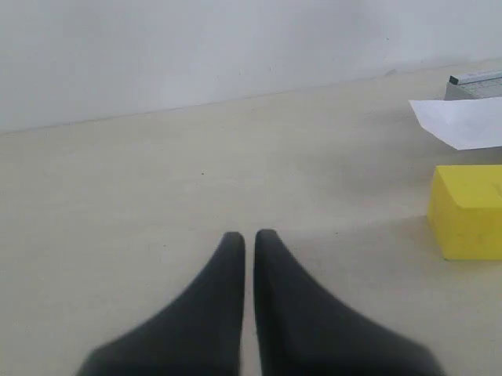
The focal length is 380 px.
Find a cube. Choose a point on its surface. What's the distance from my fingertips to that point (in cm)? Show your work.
Where the fingertips would meet: pixel (254, 273), depth ≈ 12.0 cm
Cube: pixel (467, 210), depth ≈ 31.2 cm
Ahead = object depth − fingertip depth = 31.2 − 12.0 = 19.2 cm
Right of the fingertips ≈ 17.3 cm
Down from the fingertips ≈ 0.0 cm
Total distance = √(ahead² + right² + down²) = √(19.2² + 17.3² + 0.0²) = 25.8 cm
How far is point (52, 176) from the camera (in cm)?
52.8
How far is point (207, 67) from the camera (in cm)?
66.5
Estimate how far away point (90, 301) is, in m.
0.343
